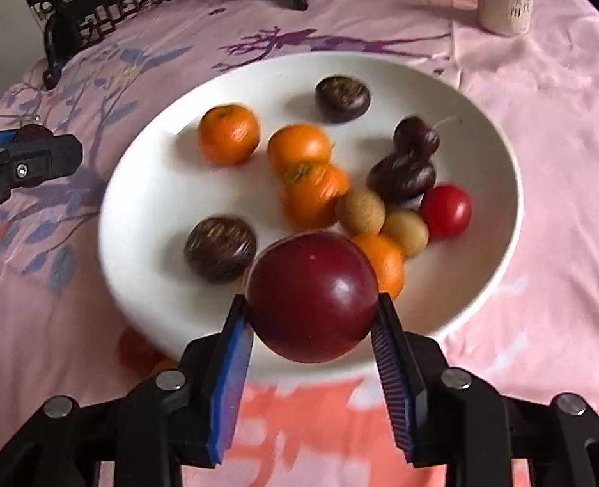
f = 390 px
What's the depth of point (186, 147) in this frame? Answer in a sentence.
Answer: It's 0.28 m away.
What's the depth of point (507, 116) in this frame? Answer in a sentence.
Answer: It's 0.26 m away.
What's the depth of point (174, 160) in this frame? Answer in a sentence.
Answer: It's 0.28 m away.
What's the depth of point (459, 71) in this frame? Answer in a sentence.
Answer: It's 0.29 m away.
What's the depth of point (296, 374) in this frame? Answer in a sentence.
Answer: It's 0.15 m away.
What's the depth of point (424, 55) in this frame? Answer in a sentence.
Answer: It's 0.32 m away.
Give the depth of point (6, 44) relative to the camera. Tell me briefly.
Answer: Maybe 0.98 m.
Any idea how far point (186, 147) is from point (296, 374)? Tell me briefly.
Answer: Close to 0.20 m.
